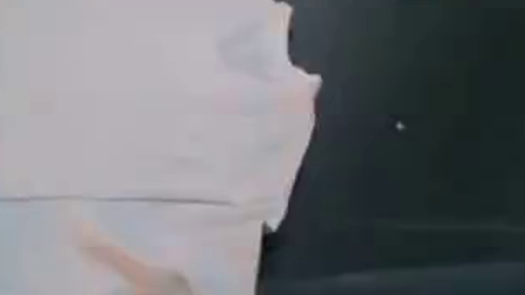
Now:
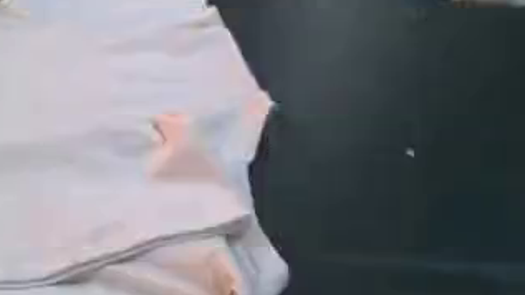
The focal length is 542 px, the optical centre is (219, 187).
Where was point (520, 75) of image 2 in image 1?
[494, 51]
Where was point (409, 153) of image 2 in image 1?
[399, 126]
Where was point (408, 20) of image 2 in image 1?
[383, 6]
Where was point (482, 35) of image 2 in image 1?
[454, 17]
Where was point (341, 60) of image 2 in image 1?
[324, 46]
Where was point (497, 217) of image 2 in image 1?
[486, 180]
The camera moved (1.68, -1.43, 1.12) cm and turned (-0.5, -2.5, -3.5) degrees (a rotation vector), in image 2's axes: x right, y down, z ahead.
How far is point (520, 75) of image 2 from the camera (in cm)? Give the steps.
In image 1: (494, 51)
Lens distortion: small
With the camera's turn undone = (494, 51) rotated by (0.5, 2.5, 3.5) degrees = (533, 61)
Disparity in y = 61 − 75 = -14 px
Pixels from centre = 61 − 187 = -126 px
Depth = (focal length × move down − pixels from centre × move ahead) / disparity = (542 × (-1.43) − (-126) × 1.12) / (-14) = (-775.06 − (-141.12)) / (-14) = -633.94 / (-14) = 45.3 cm
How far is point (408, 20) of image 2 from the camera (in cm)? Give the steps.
In image 1: (383, 6)
Lens distortion: small
With the camera's turn undone = (383, 6) rotated by (0.5, 2.5, 3.5) degrees = (421, 9)
Disparity in x = 421 − 408 = 13 px
Pixels from centre = 421 − 219 = 202 px
Depth = (focal length × move right − pixels from centre × move ahead) / disparity = (542 × 1.68 − 202 × 1.12) / 13 = (910.56 − 226.24) / 13 = 684.32 / 13 = 52.6 cm
